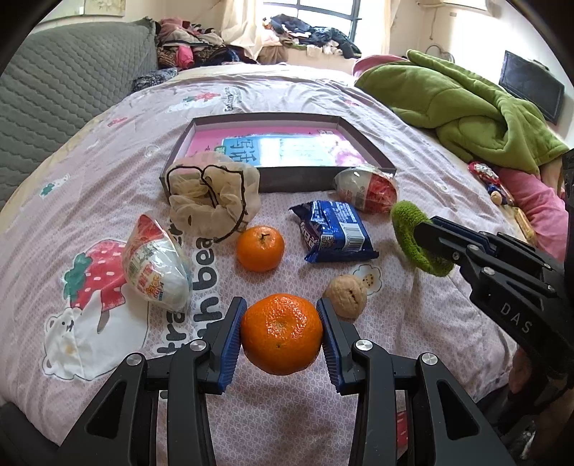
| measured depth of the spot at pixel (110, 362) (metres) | 0.113 |
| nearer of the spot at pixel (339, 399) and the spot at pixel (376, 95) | spot at pixel (339, 399) |
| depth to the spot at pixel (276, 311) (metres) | 0.096 |
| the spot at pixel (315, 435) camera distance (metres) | 0.104 |
